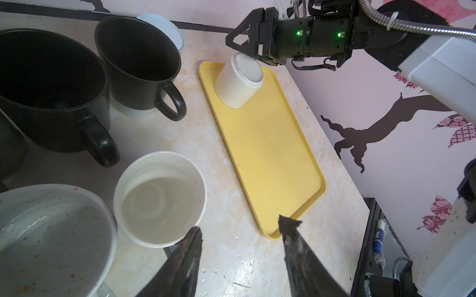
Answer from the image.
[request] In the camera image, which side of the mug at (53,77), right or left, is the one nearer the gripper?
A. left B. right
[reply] B
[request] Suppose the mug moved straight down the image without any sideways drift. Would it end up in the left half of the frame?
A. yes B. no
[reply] A
